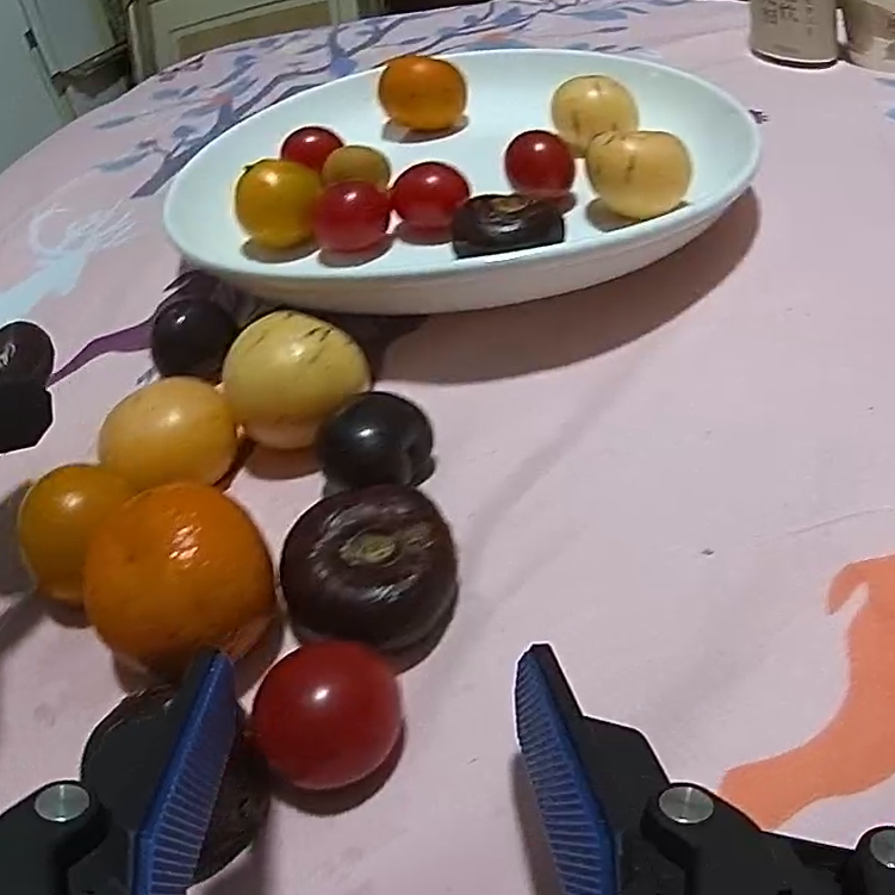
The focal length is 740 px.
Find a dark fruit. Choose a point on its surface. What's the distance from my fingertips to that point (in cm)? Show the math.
Where the fingertips would meet: pixel (386, 681), depth ~ 12.9 cm
Dark fruit: pixel (370, 567), depth ~ 16.1 cm
Forward = object depth - fingertip depth = 16.1 - 12.9 = 3.2 cm
Right of the fingertips ~ -0.3 cm
Down from the fingertips ~ -1.7 cm
Straight-line distance = sqrt(forward**2 + right**2 + down**2) = sqrt(3.2**2 + (-0.3)**2 + (-1.7)**2) = 3.6 cm
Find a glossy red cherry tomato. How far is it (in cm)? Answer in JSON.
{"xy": [329, 722], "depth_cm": 13.3}
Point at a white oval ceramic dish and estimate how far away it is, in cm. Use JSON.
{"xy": [508, 82], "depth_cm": 36.4}
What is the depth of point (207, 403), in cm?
21.1
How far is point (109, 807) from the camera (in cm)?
7.8
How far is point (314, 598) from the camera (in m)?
0.16
